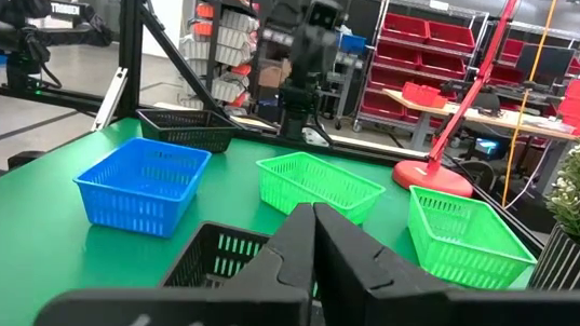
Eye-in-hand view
What distance is the green basket near <473, 253> from the camera at?

The green basket near <473, 253> is at a depth of 375 mm.

Looking at the image, how far left or right of the fingertips is the blue basket near <153, 202>?

The TCP must translate sideways to align with the blue basket near <153, 202>, by 134 mm left.

How far must the end effector travel sideways and vertically to aim directly at the green basket near <473, 253>?

In the plane normal to the approach direction, the tool must move to align with the green basket near <473, 253> by 199 mm right and 172 mm down.

How far must I push the gripper forward so the fingertips line up with the blue basket near <153, 202>?

Counting only the direction the gripper points, the blue basket near <153, 202> is ahead of the jaw tips by 217 mm.

